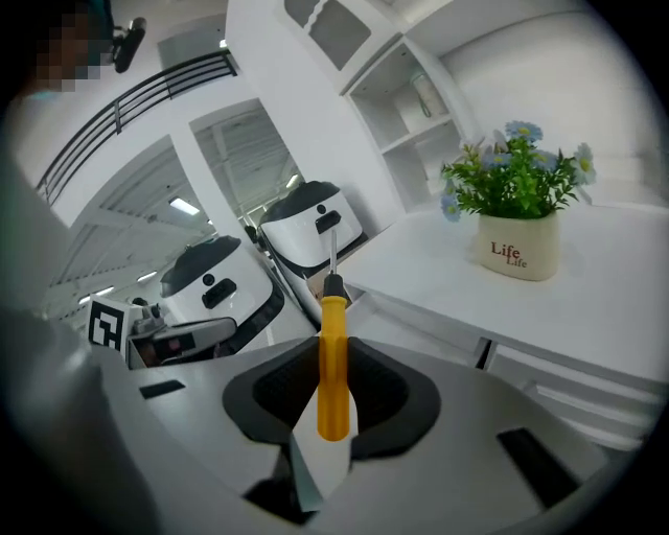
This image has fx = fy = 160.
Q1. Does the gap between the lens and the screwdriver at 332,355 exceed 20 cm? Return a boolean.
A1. false

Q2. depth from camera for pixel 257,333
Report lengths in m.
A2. Depth: 0.717 m.

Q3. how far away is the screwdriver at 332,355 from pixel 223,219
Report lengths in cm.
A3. Straight line: 153.3 cm.

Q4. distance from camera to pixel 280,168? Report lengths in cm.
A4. Approximately 382.9 cm.

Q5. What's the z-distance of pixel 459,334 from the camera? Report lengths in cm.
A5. The camera is 24.9 cm from pixel 459,334.

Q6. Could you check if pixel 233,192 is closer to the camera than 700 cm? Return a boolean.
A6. true

